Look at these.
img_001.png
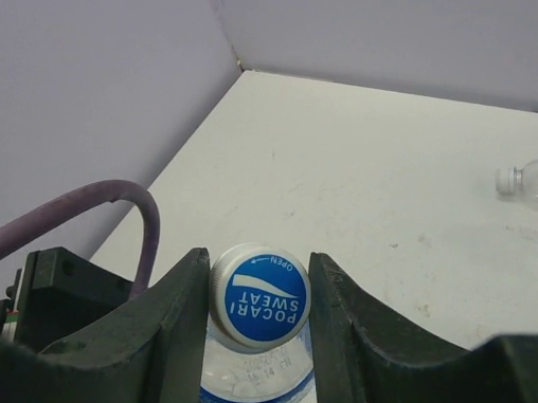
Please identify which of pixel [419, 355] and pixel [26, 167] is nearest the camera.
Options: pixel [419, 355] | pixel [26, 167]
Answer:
pixel [419, 355]
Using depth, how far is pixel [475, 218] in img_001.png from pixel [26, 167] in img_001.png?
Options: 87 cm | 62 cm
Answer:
62 cm
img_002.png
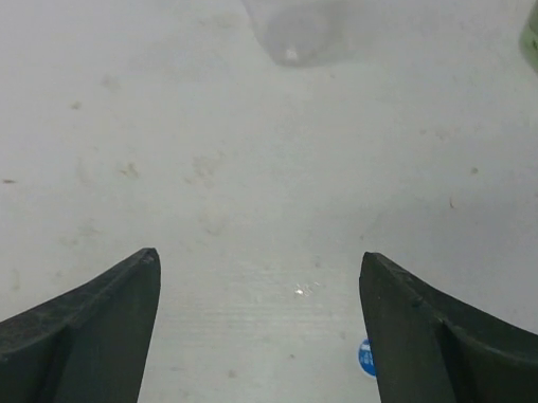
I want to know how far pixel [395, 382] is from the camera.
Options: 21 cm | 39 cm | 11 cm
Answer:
11 cm
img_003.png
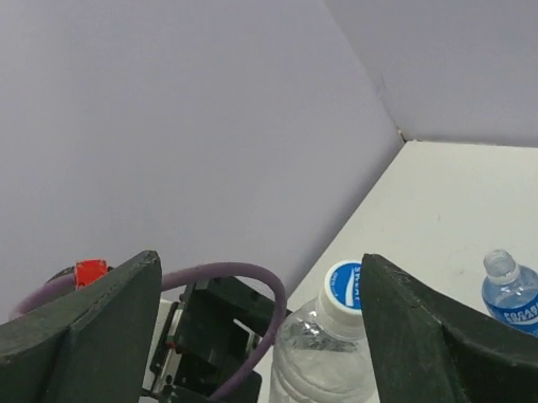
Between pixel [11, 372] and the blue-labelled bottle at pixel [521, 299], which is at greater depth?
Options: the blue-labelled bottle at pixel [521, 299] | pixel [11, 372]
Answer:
the blue-labelled bottle at pixel [521, 299]
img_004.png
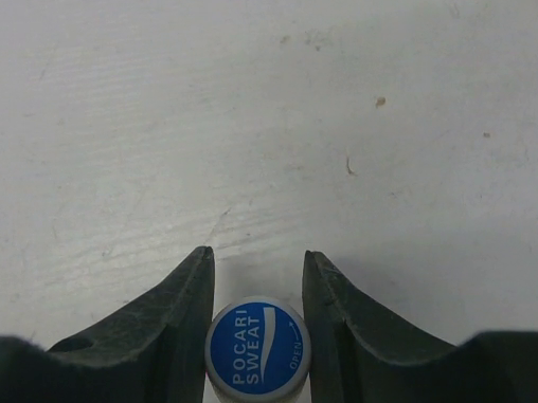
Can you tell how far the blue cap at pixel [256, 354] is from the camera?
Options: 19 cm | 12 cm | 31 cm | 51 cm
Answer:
12 cm
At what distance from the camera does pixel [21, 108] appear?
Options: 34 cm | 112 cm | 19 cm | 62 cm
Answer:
19 cm
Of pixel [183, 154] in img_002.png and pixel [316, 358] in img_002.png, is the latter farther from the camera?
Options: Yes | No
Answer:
No
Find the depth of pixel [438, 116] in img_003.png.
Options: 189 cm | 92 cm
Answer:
92 cm
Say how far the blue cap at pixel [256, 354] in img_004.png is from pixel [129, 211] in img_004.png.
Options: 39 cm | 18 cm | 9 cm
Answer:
9 cm
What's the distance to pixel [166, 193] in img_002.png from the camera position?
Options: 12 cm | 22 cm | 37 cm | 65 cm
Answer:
37 cm
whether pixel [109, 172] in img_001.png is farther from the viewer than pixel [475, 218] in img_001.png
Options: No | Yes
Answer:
Yes
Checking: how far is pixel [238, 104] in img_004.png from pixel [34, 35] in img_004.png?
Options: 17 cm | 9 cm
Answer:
9 cm
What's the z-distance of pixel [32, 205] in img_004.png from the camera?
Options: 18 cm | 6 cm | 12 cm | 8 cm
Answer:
18 cm
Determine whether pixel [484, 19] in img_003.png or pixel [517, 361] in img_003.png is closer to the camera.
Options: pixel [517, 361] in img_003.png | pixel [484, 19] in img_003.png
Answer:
pixel [517, 361] in img_003.png
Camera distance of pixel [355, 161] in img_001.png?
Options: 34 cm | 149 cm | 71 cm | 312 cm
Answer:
71 cm
